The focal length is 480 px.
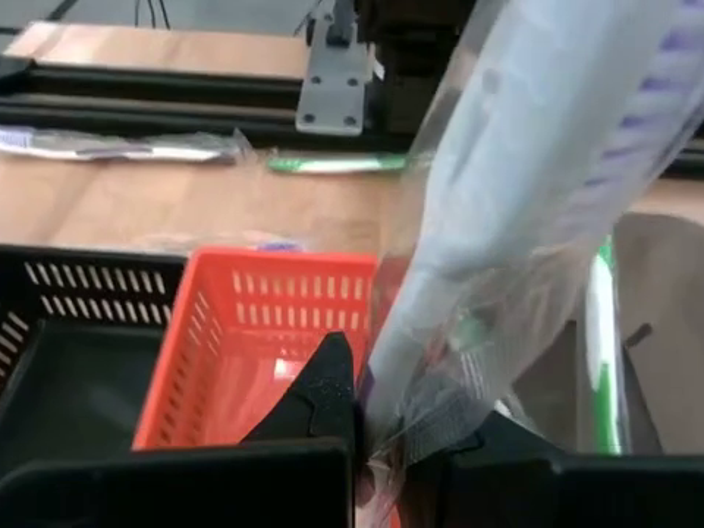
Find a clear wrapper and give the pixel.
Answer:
(539,207)

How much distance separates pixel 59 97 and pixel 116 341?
25.7cm

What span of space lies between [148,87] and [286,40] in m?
0.16

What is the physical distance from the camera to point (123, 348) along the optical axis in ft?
0.84

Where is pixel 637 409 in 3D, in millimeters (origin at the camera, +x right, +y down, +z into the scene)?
(149, 77, 256)

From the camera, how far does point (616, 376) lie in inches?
8.08

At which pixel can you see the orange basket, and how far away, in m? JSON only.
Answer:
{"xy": [247, 338], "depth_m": 0.262}

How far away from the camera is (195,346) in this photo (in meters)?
0.22

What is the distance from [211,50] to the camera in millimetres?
455

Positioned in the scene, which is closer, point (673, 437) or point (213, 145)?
point (673, 437)

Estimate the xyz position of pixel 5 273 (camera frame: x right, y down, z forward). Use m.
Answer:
(-0.179, 0.005, 0.232)

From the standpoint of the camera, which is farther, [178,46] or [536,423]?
[178,46]

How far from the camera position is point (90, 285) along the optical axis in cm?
24.1

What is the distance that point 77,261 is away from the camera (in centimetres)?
23.1

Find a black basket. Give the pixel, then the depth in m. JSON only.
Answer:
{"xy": [27, 368], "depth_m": 0.243}

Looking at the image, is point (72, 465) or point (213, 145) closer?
point (72, 465)

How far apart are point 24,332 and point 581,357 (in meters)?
0.28

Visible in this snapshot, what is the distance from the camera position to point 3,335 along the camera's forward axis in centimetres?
23.4

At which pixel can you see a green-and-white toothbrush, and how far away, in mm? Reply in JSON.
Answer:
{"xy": [605, 352], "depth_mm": 209}

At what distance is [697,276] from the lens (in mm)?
236

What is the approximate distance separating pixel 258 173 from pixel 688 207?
315mm
